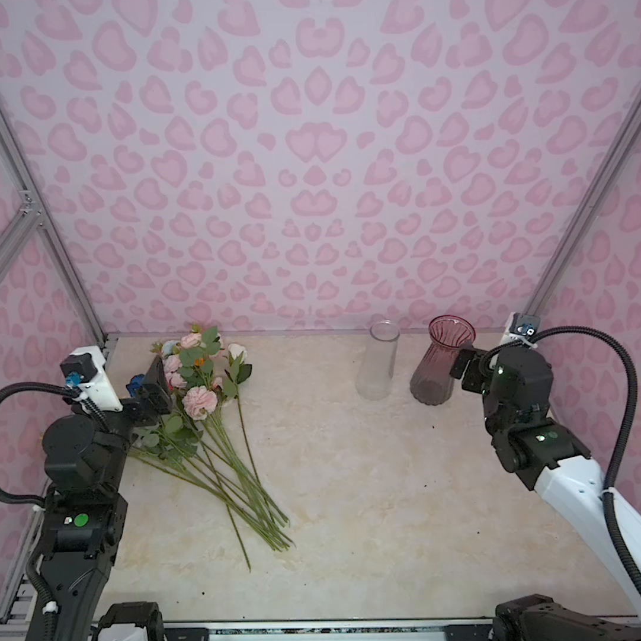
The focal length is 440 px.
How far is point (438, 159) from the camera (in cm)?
92.1
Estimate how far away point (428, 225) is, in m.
1.027
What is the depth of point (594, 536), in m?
0.487
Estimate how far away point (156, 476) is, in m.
0.949
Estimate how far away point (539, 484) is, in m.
0.544
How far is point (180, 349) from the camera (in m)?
1.092
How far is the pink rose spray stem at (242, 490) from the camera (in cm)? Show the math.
Real size ≈ 32.6 cm
Endpoints: (194, 433), (291, 546)
Size in the image = √((291 − 194)² + (546 − 433)²) = 149 px
Distance from the camera = focal length × real size / size in the image = 440 × 32.6 / 149 = 96.3 cm
